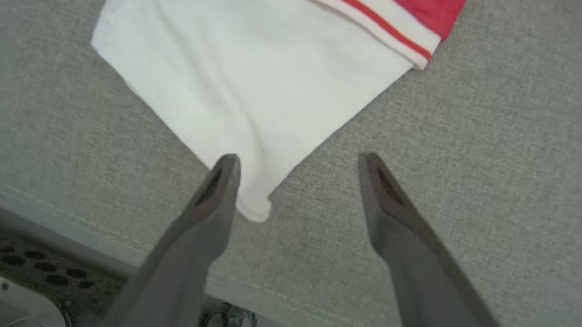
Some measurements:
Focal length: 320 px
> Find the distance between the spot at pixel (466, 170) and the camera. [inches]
About 5.9 inches.
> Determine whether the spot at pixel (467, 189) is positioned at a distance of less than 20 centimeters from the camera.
Yes
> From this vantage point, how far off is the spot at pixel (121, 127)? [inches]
I'd estimate 5.8 inches.
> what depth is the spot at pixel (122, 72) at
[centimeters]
Maybe 14.0 centimeters.
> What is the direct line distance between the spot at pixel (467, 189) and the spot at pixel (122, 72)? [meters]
That's roughly 0.166 meters.
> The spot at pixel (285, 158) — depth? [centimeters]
Depth: 14.6 centimeters.
